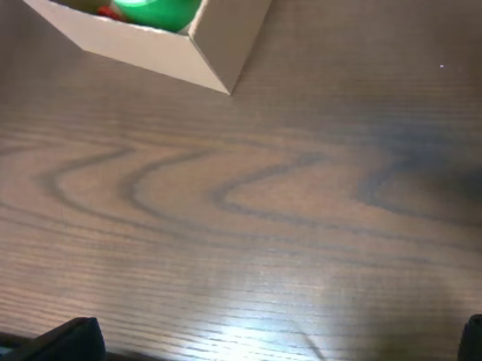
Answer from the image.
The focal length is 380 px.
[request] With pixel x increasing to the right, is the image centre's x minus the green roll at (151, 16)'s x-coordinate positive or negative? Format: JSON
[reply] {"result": "positive"}
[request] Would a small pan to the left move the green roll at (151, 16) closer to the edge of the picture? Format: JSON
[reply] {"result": "no"}
